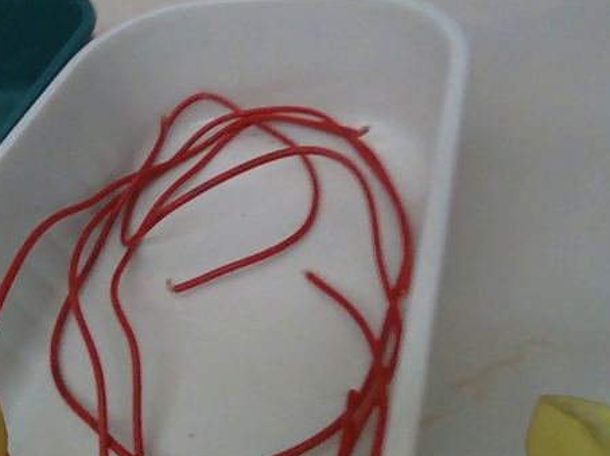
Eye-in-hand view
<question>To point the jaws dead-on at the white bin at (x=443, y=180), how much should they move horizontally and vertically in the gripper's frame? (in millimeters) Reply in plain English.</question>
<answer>48 millimeters to the right and 21 millimeters up to line up with the white bin at (x=443, y=180).</answer>
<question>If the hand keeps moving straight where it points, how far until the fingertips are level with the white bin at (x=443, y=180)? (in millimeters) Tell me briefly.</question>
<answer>67 millimeters forward.</answer>
